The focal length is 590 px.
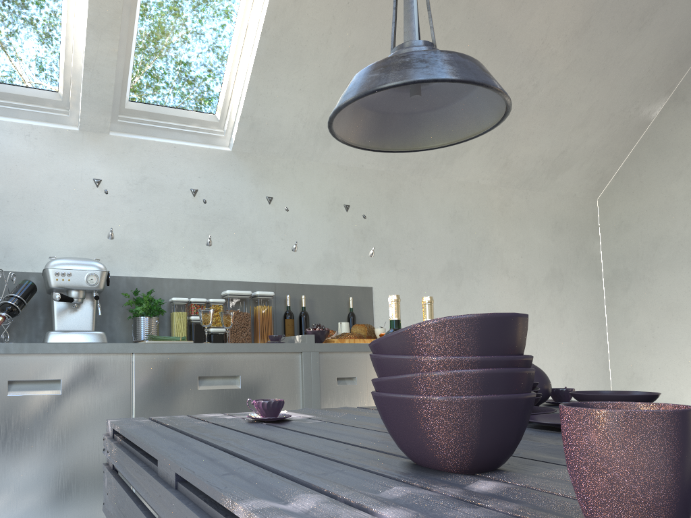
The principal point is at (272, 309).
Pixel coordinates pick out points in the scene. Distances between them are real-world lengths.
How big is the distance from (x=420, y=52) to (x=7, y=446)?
8.17 ft

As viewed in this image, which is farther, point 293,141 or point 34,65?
point 293,141

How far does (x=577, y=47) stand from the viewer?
4.17 m

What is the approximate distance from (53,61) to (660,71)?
440 cm

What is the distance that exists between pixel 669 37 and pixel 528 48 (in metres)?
1.20

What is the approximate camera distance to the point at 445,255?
457 centimetres

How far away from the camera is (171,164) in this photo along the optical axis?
12.4 ft

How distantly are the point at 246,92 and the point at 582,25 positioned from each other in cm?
240

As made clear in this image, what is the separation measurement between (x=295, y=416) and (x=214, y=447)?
57cm

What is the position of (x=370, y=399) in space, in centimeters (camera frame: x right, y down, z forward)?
(58, 55, 357)

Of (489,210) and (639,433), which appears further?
(489,210)

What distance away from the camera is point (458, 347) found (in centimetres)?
75

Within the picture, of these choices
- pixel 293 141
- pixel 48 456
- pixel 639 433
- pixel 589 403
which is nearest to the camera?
pixel 639 433

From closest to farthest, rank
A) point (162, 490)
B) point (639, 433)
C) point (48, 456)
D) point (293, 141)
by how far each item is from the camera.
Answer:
point (639, 433), point (162, 490), point (48, 456), point (293, 141)

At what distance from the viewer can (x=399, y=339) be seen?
0.80 m

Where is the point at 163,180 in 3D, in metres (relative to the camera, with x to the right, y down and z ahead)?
(-0.68, -0.82, 3.76)

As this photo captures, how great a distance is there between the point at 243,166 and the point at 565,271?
299 cm

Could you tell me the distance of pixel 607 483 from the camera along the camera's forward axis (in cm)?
46

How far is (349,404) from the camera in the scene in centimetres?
351

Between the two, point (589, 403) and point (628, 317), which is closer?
point (589, 403)

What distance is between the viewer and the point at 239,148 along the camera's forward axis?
3.97 m

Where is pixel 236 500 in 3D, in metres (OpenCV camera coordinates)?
(-0.04, 0.21, 0.65)

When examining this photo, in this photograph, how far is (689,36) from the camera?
437 cm
